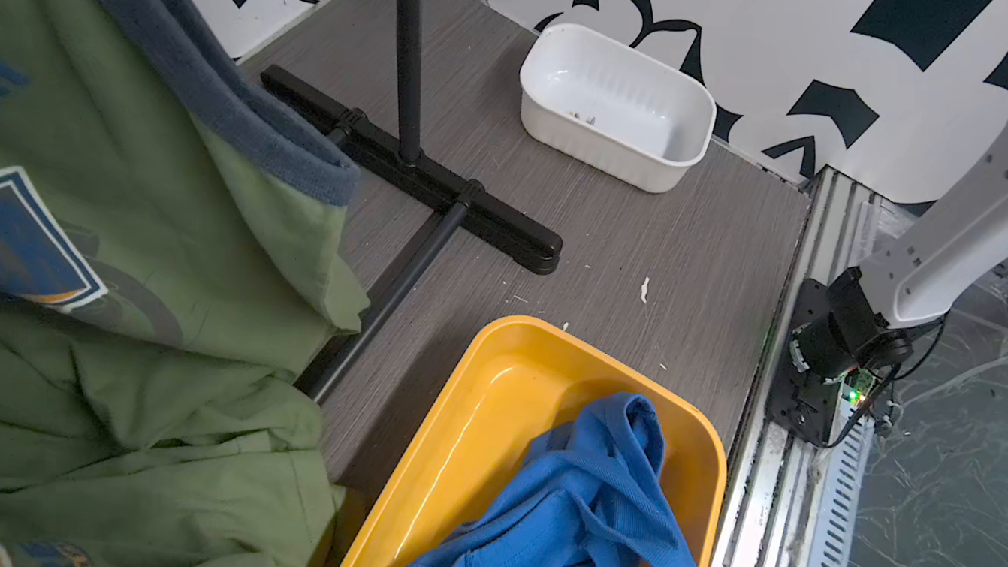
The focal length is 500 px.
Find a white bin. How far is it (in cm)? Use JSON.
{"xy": [617, 107], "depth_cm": 71.5}
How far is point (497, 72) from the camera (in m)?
0.70
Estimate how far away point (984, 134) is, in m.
0.63
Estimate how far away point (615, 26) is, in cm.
75.1
